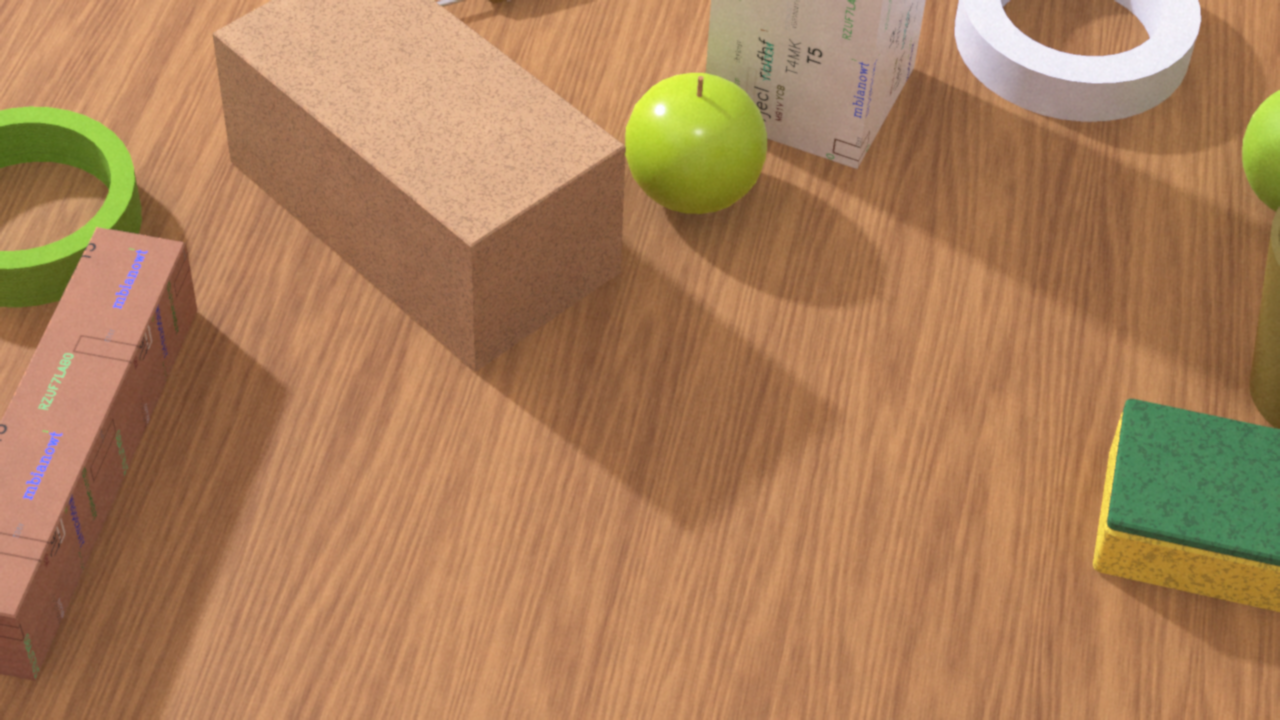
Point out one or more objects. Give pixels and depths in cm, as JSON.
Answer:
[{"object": "box", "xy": [82, 426], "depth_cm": 86.3}]

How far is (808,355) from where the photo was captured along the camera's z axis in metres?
0.955

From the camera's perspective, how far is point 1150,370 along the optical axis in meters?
0.956

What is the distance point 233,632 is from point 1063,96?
449 millimetres

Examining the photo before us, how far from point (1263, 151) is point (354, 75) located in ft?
1.275

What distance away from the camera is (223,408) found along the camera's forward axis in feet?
3.037

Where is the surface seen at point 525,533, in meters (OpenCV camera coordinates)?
(-0.044, 0.067, 0.891)

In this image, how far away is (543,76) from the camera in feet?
3.471

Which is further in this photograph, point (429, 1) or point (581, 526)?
point (429, 1)

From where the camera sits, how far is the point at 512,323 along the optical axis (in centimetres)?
94.0

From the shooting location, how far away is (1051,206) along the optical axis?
39.98 inches

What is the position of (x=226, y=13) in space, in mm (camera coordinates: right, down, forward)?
(-194, -163, 1078)

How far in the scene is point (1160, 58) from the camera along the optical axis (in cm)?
104.5

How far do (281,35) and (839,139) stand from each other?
248 mm

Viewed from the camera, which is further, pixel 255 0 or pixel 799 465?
pixel 255 0

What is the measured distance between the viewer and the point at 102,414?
867 millimetres

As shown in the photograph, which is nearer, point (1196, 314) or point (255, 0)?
point (1196, 314)

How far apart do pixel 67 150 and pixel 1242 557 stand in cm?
52.4
